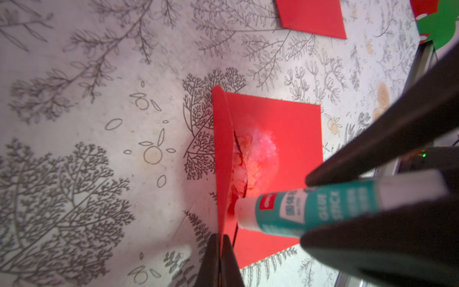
To come at the red envelope at <289, 121> from its side facing away from the gripper, should you approach it from its right or left, in the camera's view?
A. right
B. left
Answer:
A
If someone denied that the glue stick at <284, 213> is nearer the camera than the red envelope at <289, 121>, would they be right or wrong?
A. right
B. wrong
Answer:
B
To approach the red envelope at <289, 121> from its side facing away from the gripper, should you come in from the left or right, in the camera's view?
A. right
B. left
Answer:
A
